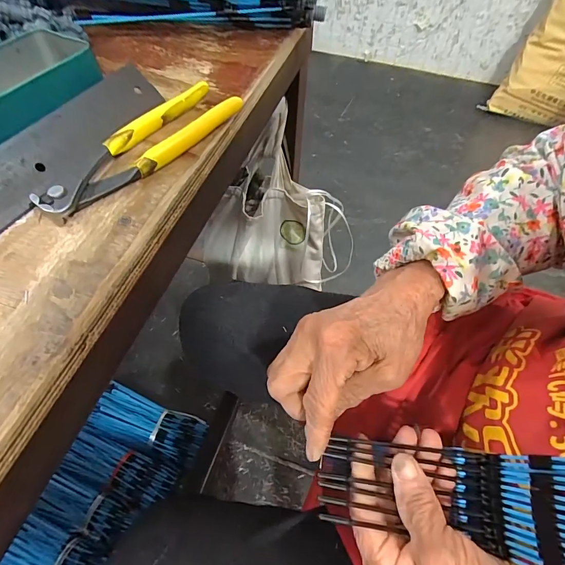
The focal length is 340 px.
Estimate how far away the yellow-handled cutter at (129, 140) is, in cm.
24.7
